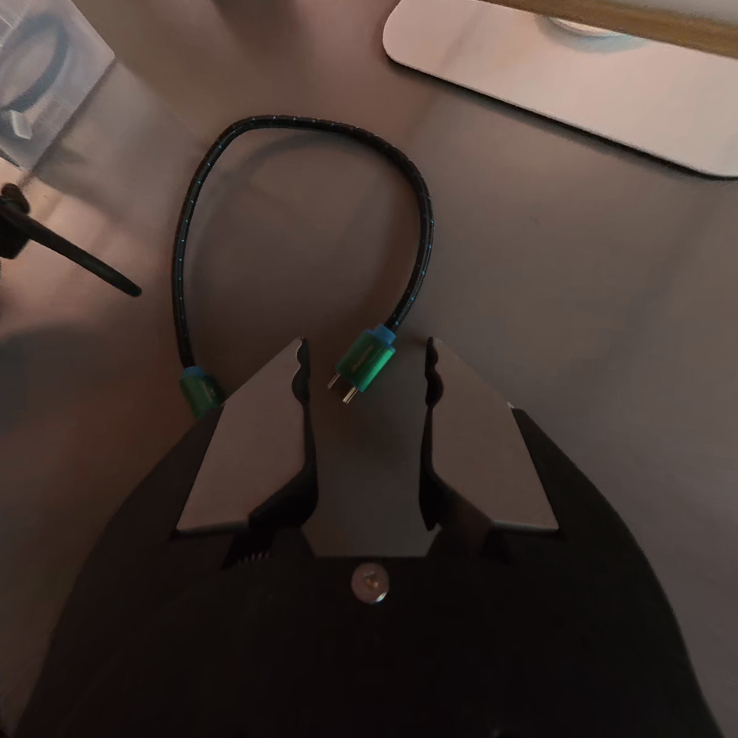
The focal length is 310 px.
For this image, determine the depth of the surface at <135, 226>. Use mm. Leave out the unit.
233

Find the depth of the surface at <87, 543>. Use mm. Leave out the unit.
190

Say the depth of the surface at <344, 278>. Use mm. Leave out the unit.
177

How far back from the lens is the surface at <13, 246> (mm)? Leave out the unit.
133

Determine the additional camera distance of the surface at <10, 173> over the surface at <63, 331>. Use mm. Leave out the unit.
51

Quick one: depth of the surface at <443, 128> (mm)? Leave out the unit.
177

